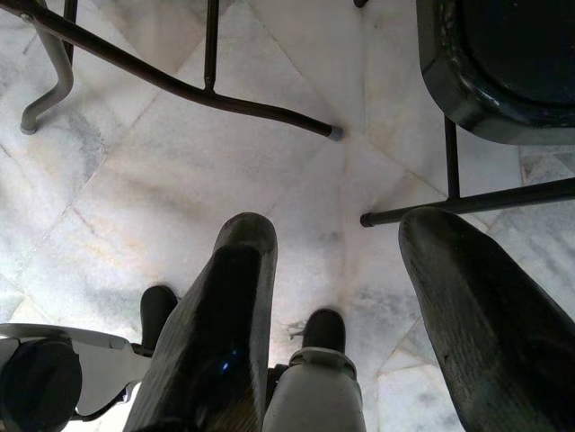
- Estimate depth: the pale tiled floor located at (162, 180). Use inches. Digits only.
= 27.0
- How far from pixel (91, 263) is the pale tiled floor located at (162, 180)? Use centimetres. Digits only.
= 20.8
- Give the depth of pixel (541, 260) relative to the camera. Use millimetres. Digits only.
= 617
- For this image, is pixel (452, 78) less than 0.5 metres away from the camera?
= Yes
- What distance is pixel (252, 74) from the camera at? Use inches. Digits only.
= 27.2
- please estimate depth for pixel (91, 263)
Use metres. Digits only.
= 0.687
